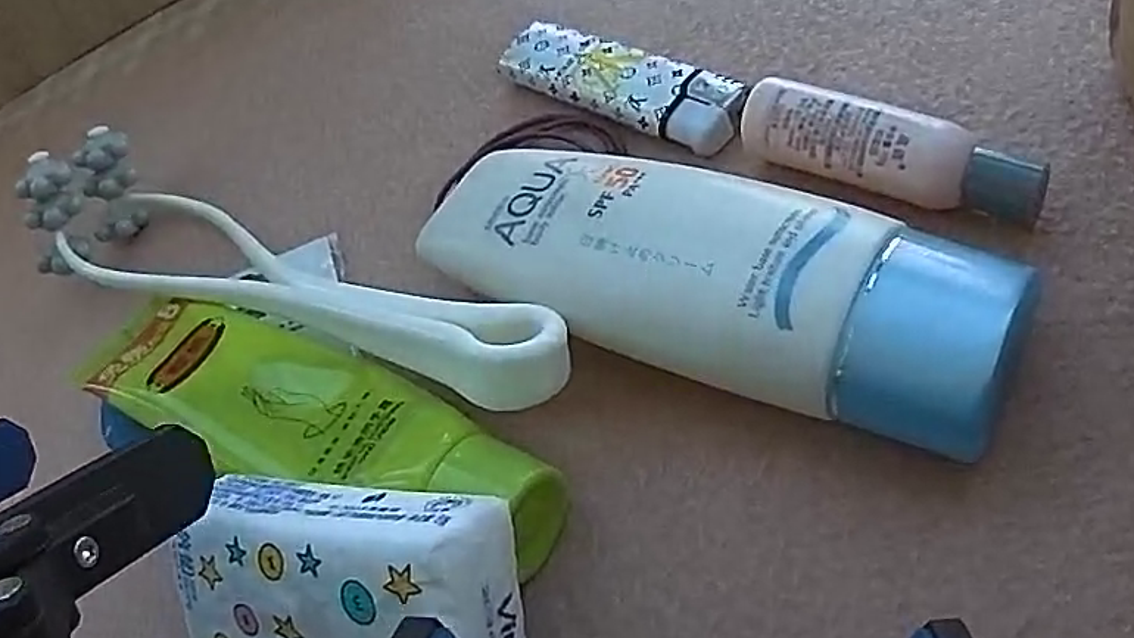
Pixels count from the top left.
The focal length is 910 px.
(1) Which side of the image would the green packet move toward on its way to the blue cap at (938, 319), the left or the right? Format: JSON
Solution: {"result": "right"}
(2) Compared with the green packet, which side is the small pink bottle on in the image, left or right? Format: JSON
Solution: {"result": "right"}
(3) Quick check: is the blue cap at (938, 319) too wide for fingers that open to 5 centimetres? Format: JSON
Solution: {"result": false}
